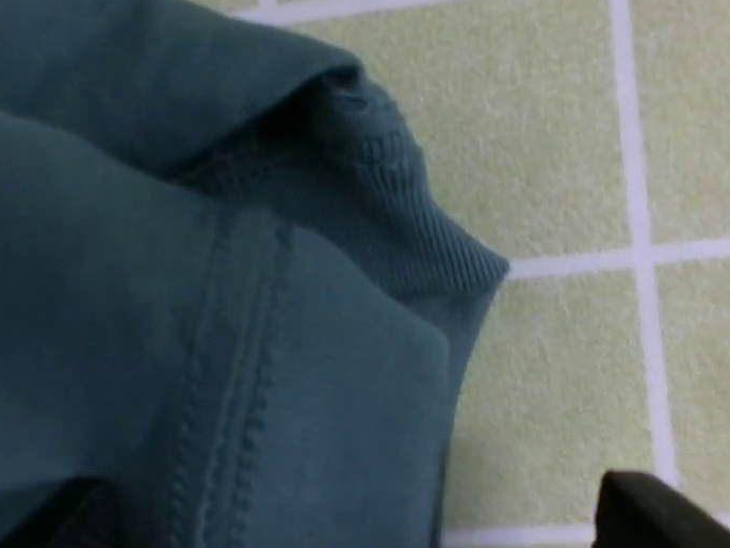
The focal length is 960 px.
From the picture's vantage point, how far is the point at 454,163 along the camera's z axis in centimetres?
14.2

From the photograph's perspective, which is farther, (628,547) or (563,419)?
(563,419)

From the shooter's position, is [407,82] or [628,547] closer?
[628,547]

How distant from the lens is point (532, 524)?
0.480 feet

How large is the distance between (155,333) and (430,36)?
2.29 inches

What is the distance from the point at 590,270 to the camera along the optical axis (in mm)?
142

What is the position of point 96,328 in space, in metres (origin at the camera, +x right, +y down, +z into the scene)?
(-0.034, 0.007, 0.119)

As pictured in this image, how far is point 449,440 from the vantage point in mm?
142

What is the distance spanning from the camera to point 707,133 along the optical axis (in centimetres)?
13.9

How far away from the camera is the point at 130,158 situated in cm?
13.3

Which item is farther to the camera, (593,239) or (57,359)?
(593,239)

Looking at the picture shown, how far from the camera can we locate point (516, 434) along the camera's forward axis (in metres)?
0.145

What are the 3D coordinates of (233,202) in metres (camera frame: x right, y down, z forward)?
(-0.019, -0.010, 0.136)

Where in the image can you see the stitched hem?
[228, 405]

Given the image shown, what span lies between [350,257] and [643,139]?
4.5 cm

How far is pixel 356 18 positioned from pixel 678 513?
3.15 inches

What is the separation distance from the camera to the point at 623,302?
0.142 metres
